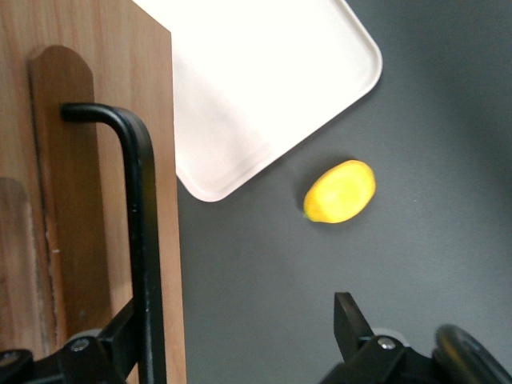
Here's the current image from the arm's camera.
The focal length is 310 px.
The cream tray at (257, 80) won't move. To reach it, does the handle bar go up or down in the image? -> Up.
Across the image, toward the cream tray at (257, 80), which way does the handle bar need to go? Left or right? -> Right.
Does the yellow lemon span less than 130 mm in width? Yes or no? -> Yes.
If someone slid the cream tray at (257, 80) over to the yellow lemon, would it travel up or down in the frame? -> Down.
